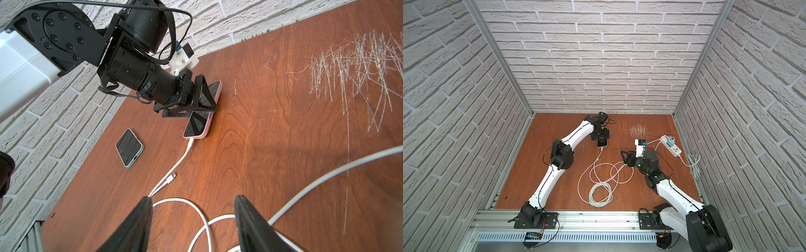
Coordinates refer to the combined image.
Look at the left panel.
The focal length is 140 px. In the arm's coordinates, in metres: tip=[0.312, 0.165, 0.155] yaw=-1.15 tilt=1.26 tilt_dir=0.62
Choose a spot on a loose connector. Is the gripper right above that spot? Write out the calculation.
Loose connector: pixel (172, 176)
Where the gripper would land: (252, 233)
Error right in the picture ≈ -0.141 m
Error up in the picture ≈ 0.098 m
Picture right, in the arm's axes = (cos(yaw), sin(yaw)) = (cos(-1.15), sin(-1.15)) = (0.408, -0.913)
Picture up, in the arm's axes = (-sin(yaw), cos(yaw)) = (0.913, 0.408)
Move = error right * picture right + error up * picture up = -0.141 * (0.408, -0.913) + 0.098 * (0.913, 0.408) = (0.032, 0.169) m
Target = tip + move = (0.312, 0.165) + (0.032, 0.169) = (0.344, 0.334) m
Length of the move = sqrt(0.032^2 + 0.169^2) = 0.172 m
Lined up (within 0.02 m)? 0.172 >= 0.02, so no
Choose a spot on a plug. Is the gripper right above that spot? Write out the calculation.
Plug: pixel (190, 143)
Where the gripper would land: (252, 233)
Error right in the picture ≈ -0.091 m
Error up in the picture ≈ 0.156 m
Picture right, in the arm's axes = (cos(yaw), sin(yaw)) = (cos(-1.15), sin(-1.15)) = (0.408, -0.913)
Picture up, in the arm's axes = (-sin(yaw), cos(yaw)) = (0.913, 0.408)
Move = error right * picture right + error up * picture up = -0.091 * (0.408, -0.913) + 0.156 * (0.913, 0.408) = (0.105, 0.147) m
Target = tip + move = (0.312, 0.165) + (0.105, 0.147) = (0.417, 0.312) m
Length of the move = sqrt(0.105^2 + 0.147^2) = 0.181 m
Lined up (within 0.02 m)? 0.181 >= 0.02, so no
